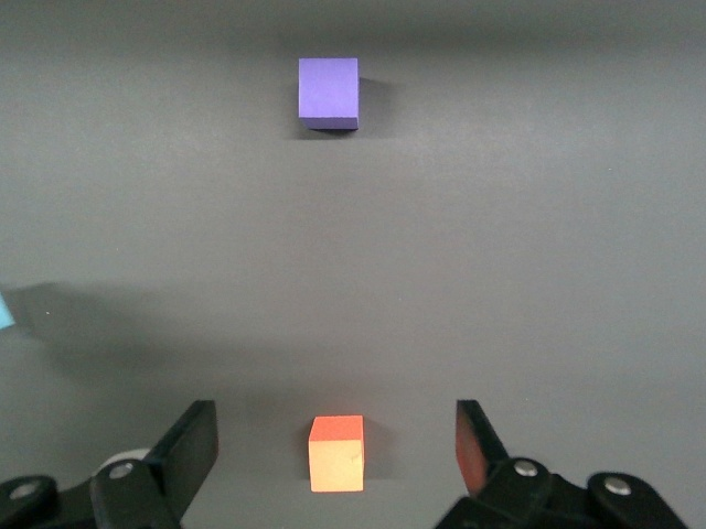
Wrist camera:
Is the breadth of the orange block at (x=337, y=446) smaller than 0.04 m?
nope
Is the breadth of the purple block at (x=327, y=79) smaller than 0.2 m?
yep
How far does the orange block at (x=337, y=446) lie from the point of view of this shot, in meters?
~0.485 m
